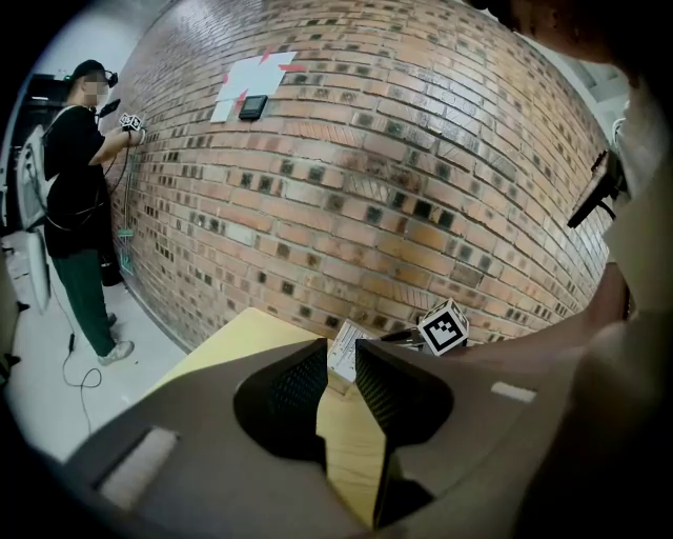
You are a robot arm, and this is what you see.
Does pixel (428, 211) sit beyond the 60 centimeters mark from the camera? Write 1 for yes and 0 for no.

0

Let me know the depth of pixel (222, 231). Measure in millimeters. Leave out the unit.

487

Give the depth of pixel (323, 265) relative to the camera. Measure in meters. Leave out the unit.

0.466

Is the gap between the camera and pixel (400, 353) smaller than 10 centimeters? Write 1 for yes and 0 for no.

1

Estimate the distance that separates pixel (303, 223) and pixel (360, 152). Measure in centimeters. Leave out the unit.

25.0

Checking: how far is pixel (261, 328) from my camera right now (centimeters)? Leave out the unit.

47.4

